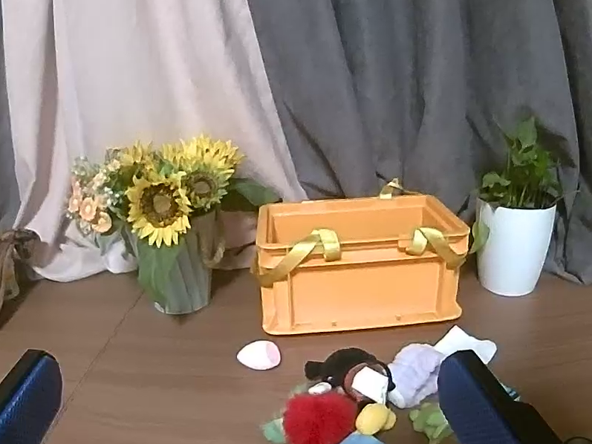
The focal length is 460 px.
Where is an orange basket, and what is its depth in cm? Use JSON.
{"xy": [351, 263], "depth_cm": 58.1}
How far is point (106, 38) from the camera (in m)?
0.694
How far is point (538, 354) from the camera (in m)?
0.507
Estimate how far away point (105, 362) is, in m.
0.601
